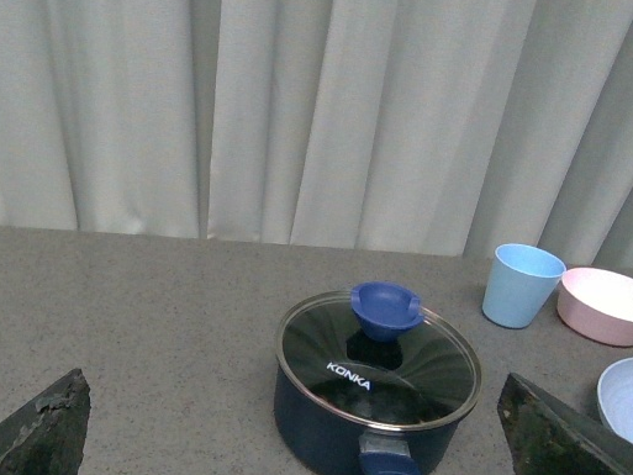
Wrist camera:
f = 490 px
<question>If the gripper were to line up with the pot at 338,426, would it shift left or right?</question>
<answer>right</answer>
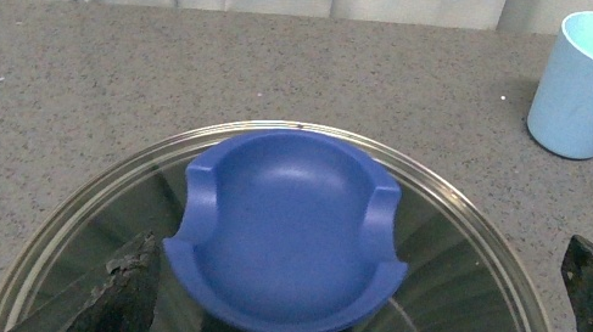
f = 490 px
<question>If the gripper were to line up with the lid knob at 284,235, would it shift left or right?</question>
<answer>left</answer>
